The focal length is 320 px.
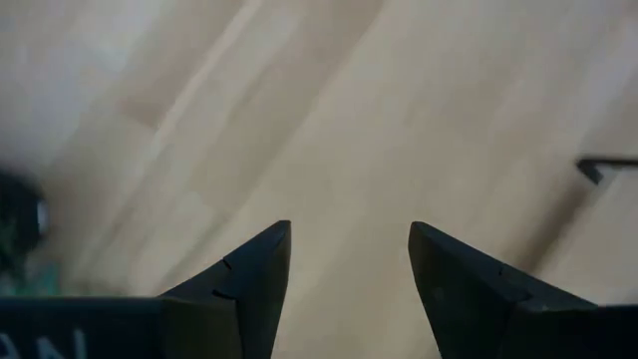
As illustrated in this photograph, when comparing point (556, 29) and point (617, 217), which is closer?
point (617, 217)

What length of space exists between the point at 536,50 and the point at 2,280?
0.450 meters

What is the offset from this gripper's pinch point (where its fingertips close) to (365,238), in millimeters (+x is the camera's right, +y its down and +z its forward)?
(30, 33, 187)

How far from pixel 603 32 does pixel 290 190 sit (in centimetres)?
33.4

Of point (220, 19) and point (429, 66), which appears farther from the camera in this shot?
point (429, 66)

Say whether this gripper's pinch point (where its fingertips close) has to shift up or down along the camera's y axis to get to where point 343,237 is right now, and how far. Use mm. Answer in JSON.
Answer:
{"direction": "down", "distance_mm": 31}

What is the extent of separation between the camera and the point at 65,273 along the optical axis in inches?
10.43

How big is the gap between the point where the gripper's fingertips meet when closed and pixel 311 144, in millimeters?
180

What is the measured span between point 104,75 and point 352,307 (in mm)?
290

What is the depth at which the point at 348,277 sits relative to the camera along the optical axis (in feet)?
0.981

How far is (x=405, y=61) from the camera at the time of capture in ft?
0.931

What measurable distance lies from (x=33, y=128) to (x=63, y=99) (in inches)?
1.27

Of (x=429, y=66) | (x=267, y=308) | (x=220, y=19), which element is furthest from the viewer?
(x=429, y=66)

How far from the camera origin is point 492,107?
299mm

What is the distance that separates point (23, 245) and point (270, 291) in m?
0.236

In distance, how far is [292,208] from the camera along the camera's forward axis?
0.285 meters

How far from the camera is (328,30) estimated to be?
27.2cm

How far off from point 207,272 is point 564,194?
36.7 cm

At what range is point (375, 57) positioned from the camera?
28.0cm

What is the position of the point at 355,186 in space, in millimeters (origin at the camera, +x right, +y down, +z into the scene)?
(30, 4, 290)

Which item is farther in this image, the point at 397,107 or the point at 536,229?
the point at 536,229

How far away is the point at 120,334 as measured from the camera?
0.036 metres

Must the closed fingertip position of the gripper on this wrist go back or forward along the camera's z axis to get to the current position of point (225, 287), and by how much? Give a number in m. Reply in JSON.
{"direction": "back", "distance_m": 0.047}

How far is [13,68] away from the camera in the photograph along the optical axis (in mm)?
243

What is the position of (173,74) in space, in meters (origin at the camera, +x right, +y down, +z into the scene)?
(-0.120, -0.088, 0.260)

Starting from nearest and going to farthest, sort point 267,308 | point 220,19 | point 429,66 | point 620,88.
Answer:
point 267,308, point 220,19, point 429,66, point 620,88

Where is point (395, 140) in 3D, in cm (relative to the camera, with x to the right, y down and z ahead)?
(6.6, -3.8, 29.1)
